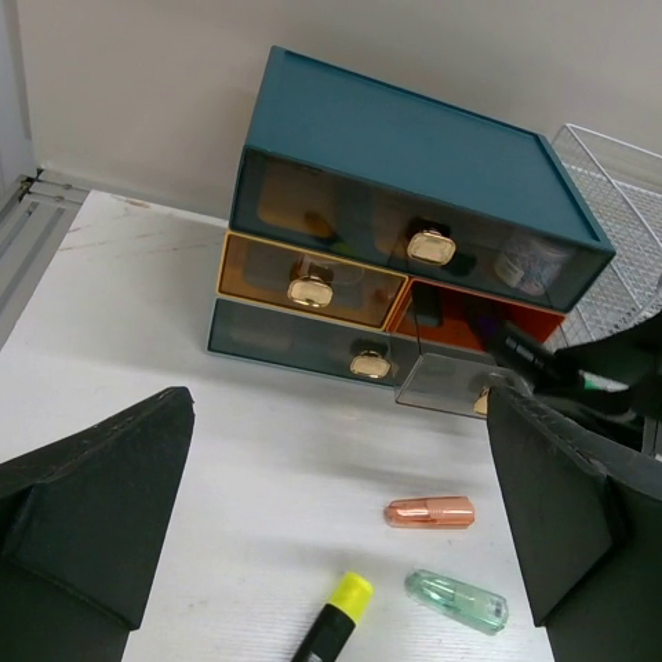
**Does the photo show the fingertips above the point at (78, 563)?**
yes

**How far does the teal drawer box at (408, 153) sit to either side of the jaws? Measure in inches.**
2.1 to the right

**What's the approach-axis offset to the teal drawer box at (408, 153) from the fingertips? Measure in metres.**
0.345

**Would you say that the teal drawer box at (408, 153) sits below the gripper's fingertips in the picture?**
no

